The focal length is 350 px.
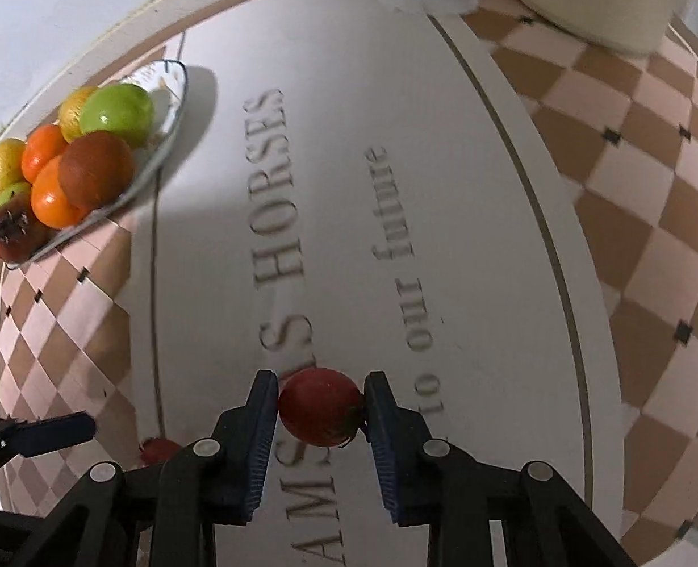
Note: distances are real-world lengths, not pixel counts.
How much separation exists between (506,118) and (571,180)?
0.051 meters

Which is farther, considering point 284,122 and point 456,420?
point 284,122

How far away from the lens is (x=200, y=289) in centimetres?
18.7

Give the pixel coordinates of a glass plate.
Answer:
(169, 139)

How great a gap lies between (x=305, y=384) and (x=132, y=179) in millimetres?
174

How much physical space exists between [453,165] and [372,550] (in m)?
0.197

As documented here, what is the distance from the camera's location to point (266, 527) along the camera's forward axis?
146 mm

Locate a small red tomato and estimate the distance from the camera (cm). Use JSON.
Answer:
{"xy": [320, 415], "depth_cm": 11.5}

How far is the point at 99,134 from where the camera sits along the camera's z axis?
165 mm

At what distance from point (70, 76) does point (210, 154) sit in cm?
33.6

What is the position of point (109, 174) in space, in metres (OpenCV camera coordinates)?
(-0.144, -0.068, 0.170)

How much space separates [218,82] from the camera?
0.232 m

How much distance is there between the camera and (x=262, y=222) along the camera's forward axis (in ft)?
0.616

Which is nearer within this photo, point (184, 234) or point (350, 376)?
point (350, 376)

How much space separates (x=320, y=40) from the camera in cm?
21.9

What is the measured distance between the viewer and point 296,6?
9.51 inches

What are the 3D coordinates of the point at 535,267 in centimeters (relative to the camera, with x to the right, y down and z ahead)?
(8.9, -0.8, 15.1)

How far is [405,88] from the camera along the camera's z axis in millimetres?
191

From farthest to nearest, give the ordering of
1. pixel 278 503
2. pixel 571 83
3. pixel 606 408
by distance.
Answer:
pixel 571 83
pixel 278 503
pixel 606 408
